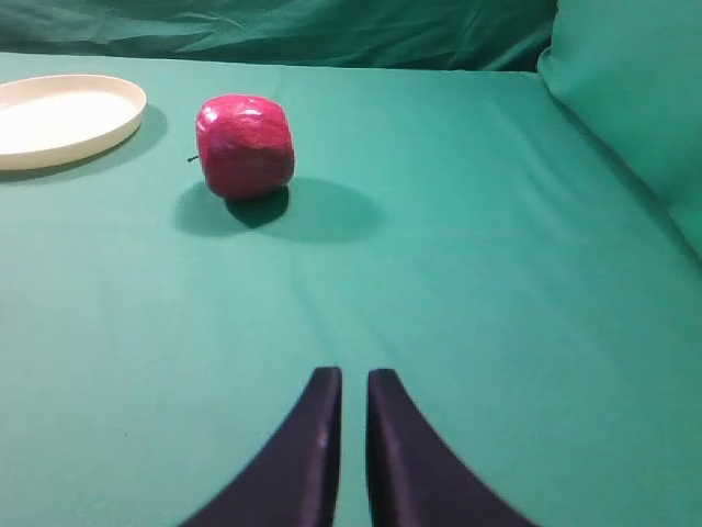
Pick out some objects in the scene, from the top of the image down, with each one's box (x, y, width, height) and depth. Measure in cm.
beige plate: [0, 75, 147, 95], 57.0 cm
red apple: [196, 94, 98, 107], 38.2 cm

